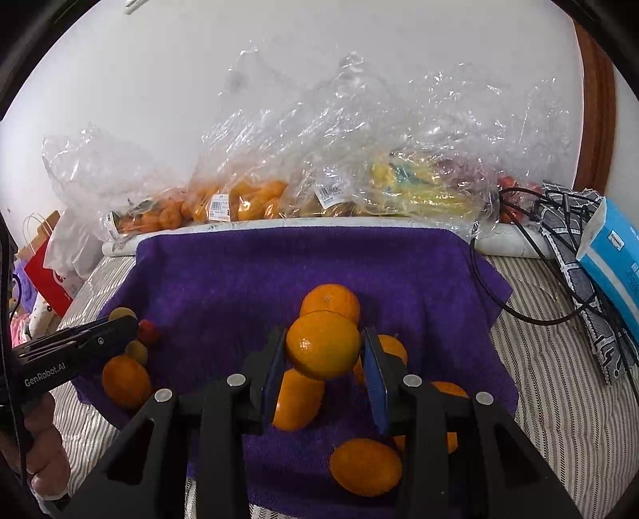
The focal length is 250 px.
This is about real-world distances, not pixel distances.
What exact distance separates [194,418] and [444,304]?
0.16m

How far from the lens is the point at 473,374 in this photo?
4.19 inches

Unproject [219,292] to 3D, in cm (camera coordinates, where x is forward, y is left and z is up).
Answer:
(22.1, 10.1, -2.0)

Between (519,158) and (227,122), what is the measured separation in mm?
382

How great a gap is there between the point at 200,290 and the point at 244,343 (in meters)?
0.09

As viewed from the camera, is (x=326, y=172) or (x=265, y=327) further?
(x=326, y=172)

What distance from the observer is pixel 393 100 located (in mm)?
219

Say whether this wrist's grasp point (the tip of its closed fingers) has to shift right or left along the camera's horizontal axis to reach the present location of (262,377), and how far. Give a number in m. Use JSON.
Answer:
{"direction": "left", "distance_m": 0.023}

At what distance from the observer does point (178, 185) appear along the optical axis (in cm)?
35.0

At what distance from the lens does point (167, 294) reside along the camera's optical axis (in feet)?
0.75

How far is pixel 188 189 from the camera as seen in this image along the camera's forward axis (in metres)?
0.34

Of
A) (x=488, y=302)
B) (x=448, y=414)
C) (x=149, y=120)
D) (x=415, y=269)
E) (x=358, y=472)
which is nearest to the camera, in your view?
(x=448, y=414)

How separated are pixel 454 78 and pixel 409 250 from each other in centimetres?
21.6

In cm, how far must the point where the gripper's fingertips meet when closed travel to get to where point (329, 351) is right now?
2.8

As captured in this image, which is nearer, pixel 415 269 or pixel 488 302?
pixel 488 302

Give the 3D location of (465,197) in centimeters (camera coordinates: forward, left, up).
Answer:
(18.1, -12.2, 6.5)

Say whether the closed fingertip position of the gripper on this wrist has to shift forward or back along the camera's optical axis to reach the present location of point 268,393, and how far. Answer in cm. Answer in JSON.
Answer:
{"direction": "back", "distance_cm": 5.5}

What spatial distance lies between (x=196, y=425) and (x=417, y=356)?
0.13 m

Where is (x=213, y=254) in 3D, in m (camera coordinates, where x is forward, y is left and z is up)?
(0.244, 0.119, 0.018)

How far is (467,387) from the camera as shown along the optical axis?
0.345ft

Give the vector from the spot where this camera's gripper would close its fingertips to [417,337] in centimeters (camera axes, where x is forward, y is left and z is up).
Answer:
(2.5, -6.2, -0.8)

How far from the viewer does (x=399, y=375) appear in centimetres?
8.1

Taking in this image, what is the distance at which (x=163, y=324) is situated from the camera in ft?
0.66

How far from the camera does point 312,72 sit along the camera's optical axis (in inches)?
9.52

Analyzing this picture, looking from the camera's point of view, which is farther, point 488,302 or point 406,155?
point 406,155

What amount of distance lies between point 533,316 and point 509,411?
0.12 m

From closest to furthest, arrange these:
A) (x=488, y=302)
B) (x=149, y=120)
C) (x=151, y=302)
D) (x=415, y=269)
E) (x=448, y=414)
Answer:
(x=448, y=414)
(x=488, y=302)
(x=415, y=269)
(x=151, y=302)
(x=149, y=120)
